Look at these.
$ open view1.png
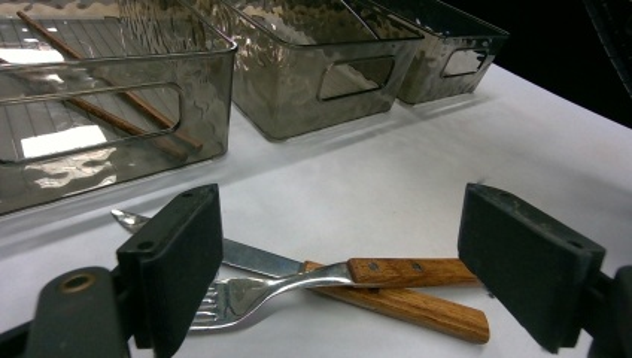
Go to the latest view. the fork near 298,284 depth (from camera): 15.2 centimeters.
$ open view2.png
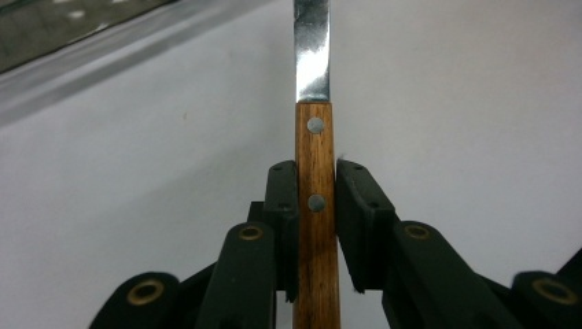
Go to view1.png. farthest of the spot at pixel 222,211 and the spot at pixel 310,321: The spot at pixel 222,211.
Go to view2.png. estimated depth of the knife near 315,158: 9.0 centimeters.
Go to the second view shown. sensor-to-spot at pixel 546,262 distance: 15.4 centimeters.
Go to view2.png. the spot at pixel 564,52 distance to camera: 19.7 centimeters.
